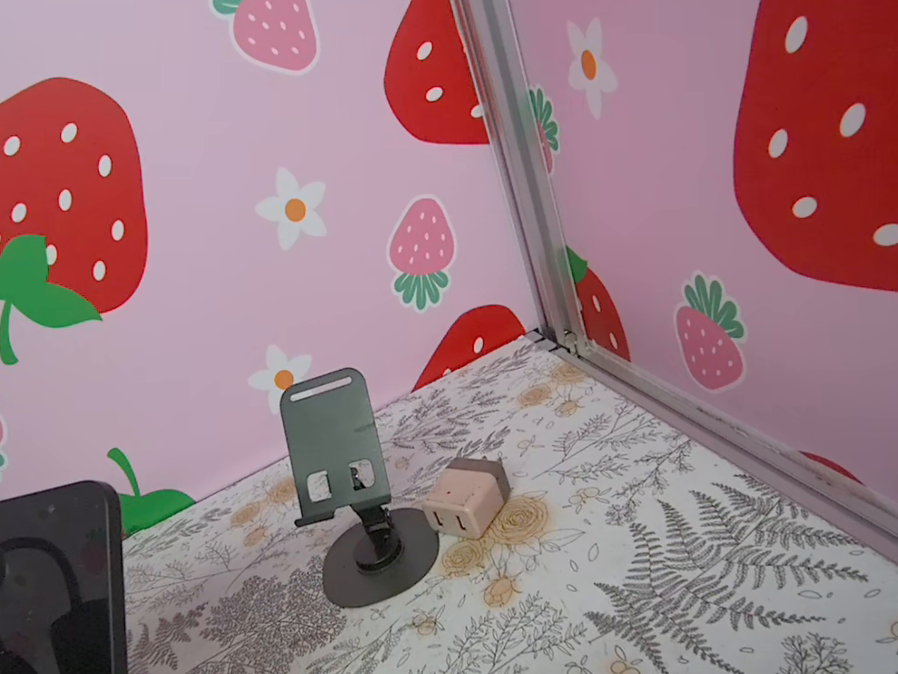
As the crow flies, the phone stand near (379, 560) to the small beige cube near (469, 495) is 0.071 m.
The width of the small beige cube near (469, 495) is 0.042 m.
The phone stand near (379, 560) lies at roughly 0.394 m from the camera.
The small beige cube near (469, 495) lies at roughly 0.380 m from the camera.
